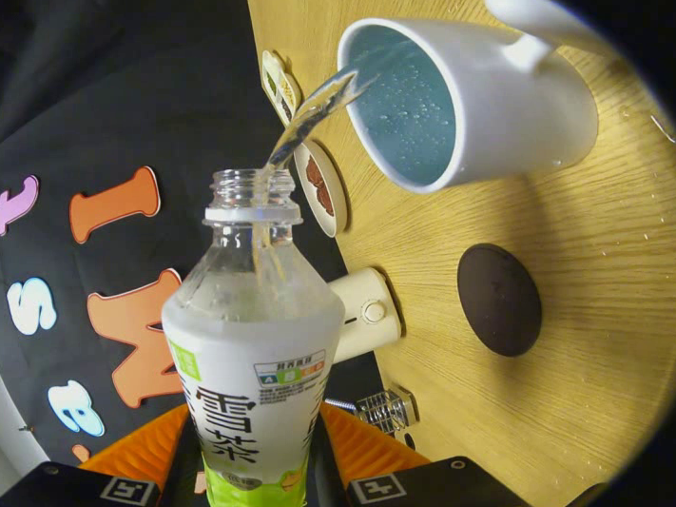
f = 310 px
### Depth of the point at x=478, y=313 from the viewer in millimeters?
~258 millimeters.

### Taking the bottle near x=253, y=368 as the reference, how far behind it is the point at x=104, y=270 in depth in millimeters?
~554 millimeters.

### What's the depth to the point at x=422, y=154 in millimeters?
~129 millimeters.

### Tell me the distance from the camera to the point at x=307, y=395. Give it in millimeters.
~94 millimeters.

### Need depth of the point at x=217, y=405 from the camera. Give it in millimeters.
~83 millimeters.

